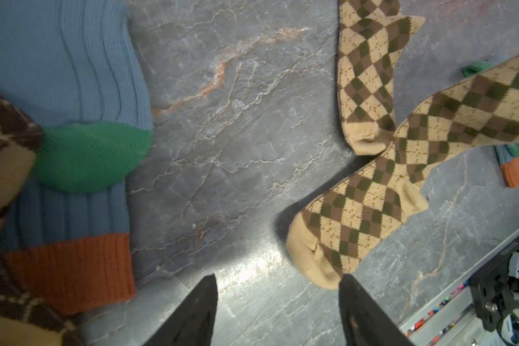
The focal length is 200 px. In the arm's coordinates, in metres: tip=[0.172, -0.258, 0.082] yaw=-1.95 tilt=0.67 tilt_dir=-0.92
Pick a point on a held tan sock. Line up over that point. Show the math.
Held tan sock: at (313, 260)
Spot straight below the gripper: (242, 249)
Error right in the image ≈ 0.058 m
Error up in the image ≈ -0.010 m
Image right, in the arm's axes = (cos(yaw), sin(yaw)) = (cos(-1.95), sin(-1.95)) = (-0.370, -0.929)
Image up, in the arm's axes = (-sin(yaw), cos(yaw)) = (0.929, -0.370)
Move = error right × image right + error up × image up = 0.058 × (-0.370, -0.929) + (-0.010) × (0.929, -0.370) = (-0.031, -0.050) m
Goal = tip + move = (0.172, -0.258) + (-0.031, -0.050) = (0.141, -0.308) m
Distance to move = √((-0.031)² + (-0.050)²) = 0.059 m
Lined up before the move (within 0.02 m)? 0.059 ≥ 0.02, so no
